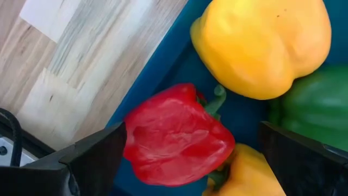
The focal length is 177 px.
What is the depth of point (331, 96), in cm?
11.1
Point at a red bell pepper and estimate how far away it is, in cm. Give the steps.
Position in the image: (174, 143)
Opposite edges: (148, 99), (198, 178)
Apparent size = sqrt((198 - 148)^2 + (178 - 99)^2) = 93 px
Actual size: about 6.6 cm
Distance from the camera = focal length * actual size / apparent size = 177 * 6.6 / 93 = 12.6 cm
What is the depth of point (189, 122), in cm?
11.7
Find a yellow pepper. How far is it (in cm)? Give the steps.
Position in the image: (261, 46)
Opposite edges: (195, 50), (329, 50)
Apparent size = 329 - 195 = 134 px
Actual size: about 8.1 cm
Distance from the camera = focal length * actual size / apparent size = 177 * 8.1 / 134 = 10.7 cm
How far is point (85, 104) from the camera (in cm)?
19.0
